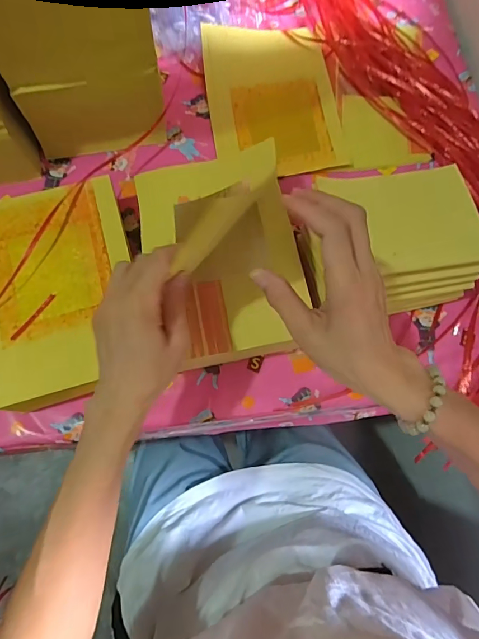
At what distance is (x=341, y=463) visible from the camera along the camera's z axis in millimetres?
601

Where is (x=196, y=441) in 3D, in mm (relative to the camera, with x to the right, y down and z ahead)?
(-69, 193, 635)

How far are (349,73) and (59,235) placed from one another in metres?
0.46

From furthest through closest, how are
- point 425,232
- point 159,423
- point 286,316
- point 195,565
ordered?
1. point 195,565
2. point 159,423
3. point 425,232
4. point 286,316

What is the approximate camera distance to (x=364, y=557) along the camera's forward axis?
430 mm

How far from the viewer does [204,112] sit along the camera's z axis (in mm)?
555

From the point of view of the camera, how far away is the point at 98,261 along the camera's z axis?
1.435ft

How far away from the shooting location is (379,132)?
0.54 metres

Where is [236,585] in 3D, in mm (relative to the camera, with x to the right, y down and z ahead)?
(-3, 276, 416)

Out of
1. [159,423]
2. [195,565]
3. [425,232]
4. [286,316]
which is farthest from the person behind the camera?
[195,565]

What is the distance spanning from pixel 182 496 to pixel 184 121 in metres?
0.52

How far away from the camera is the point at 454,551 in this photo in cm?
82.8

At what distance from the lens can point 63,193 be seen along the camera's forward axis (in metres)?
0.46

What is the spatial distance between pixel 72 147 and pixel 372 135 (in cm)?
40.1

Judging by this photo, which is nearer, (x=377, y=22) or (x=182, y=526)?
(x=182, y=526)

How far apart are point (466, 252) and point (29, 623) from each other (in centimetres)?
47.1

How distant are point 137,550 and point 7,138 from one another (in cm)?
53.7

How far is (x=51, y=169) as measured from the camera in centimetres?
52.2

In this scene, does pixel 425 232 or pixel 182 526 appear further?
pixel 182 526

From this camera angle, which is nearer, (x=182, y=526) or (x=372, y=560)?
(x=372, y=560)

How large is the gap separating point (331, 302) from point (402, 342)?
0.23 metres

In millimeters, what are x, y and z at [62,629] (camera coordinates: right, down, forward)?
(-123, 216, 280)

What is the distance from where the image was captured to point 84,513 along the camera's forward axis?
290 mm
